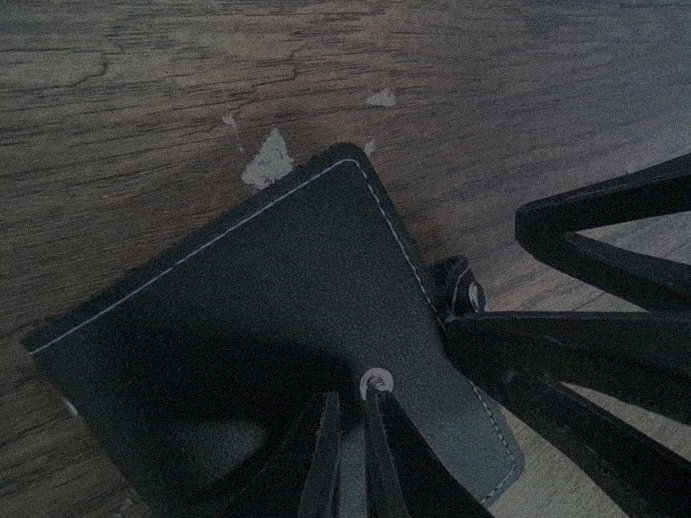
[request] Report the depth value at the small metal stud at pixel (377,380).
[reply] Approx. 99 mm.
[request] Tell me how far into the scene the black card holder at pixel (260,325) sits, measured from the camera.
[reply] Approx. 87 mm.
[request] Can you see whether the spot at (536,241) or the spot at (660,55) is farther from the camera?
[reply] The spot at (660,55).
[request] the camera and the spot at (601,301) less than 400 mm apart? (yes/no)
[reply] Yes.
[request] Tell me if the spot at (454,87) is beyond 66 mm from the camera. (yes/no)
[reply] Yes.
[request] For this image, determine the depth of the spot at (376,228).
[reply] Approx. 95 mm.
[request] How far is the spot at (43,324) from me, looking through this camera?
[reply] Approx. 84 mm.
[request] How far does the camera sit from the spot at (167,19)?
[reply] Approx. 96 mm.
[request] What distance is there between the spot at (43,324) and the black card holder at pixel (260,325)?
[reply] Approx. 43 mm.
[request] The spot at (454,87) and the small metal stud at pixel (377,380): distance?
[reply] Approx. 100 mm.
